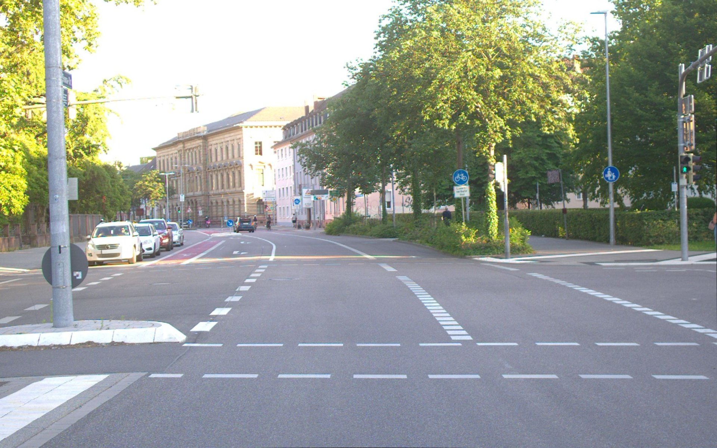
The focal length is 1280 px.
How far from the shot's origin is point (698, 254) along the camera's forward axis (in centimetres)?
3680

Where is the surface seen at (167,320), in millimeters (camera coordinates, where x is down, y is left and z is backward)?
(1500, 2805, -19079)

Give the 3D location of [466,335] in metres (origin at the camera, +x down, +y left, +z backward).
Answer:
(1.48, -1.43, -16.46)

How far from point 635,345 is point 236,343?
4.75m

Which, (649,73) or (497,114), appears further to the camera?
(649,73)

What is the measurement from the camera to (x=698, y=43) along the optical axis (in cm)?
4590

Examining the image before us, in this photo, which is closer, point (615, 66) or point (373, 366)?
point (373, 366)

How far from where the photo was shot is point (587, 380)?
1199 centimetres

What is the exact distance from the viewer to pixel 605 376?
40.5 feet

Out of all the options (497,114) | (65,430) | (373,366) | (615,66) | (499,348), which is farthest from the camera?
(615,66)

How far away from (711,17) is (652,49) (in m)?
2.54

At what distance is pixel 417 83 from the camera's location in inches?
1728

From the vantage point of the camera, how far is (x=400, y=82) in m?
43.3

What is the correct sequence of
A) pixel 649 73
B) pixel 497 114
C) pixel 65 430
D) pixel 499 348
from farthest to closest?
1. pixel 649 73
2. pixel 497 114
3. pixel 499 348
4. pixel 65 430

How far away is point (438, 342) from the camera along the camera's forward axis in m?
15.5

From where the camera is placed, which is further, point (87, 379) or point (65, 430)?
point (87, 379)

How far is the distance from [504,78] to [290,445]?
1333 inches

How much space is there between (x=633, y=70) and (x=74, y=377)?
4266cm

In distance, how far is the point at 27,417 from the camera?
9.64 m

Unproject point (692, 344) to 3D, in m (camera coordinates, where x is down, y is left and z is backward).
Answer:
(1.49, -4.03, -15.31)

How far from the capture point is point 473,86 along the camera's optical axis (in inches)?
1616

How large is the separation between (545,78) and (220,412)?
3541 centimetres

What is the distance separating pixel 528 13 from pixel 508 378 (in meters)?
32.3
